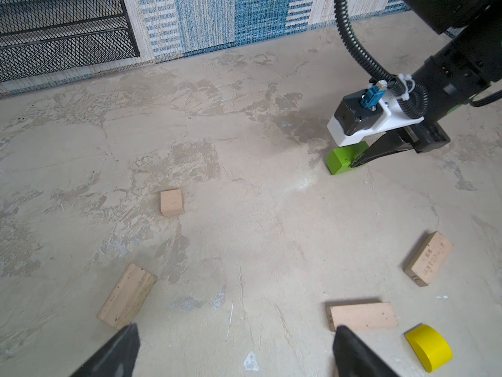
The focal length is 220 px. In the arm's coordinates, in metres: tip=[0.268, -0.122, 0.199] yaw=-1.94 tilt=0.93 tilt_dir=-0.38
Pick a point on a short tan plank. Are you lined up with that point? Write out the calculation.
Short tan plank: at (118, 312)
Spot straight below the gripper: (231, 310)
Gap right in the picture ≈ -0.122 m
Gap up in the picture ≈ 0.000 m
Picture right, in the arm's axes = (cos(yaw), sin(yaw)) = (cos(-1.94), sin(-1.94)) = (-0.361, -0.933)
Picture up, in the arm's axes = (-sin(yaw), cos(yaw)) = (0.933, -0.361)
Move = gap right × picture right + gap up × picture up = -0.122 × (-0.361, -0.933) + 0.000 × (0.933, -0.361) = (0.044, 0.114) m
Target = tip + move = (0.268, -0.122) + (0.044, 0.114) = (0.312, -0.008) m
Distance to move = √(0.044² + 0.114²) = 0.122 m
Lined up (within 0.02 m)? 0.122 ≥ 0.02, so no
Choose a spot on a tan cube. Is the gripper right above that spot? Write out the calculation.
Tan cube: at (173, 196)
Spot straight below the gripper: (231, 310)
Gap right in the picture ≈ -0.083 m
Gap up in the picture ≈ 0.136 m
Picture right, in the arm's axes = (cos(yaw), sin(yaw)) = (cos(-1.94), sin(-1.94)) = (-0.361, -0.933)
Picture up, in the arm's axes = (-sin(yaw), cos(yaw)) = (0.933, -0.361)
Move = gap right × picture right + gap up × picture up = -0.083 × (-0.361, -0.933) + 0.136 × (0.933, -0.361) = (0.157, 0.028) m
Target = tip + move = (0.268, -0.122) + (0.157, 0.028) = (0.425, -0.094) m
Distance to move = √(0.157² + 0.028²) = 0.159 m
Lined up (within 0.02 m)? 0.159 ≥ 0.02, so no
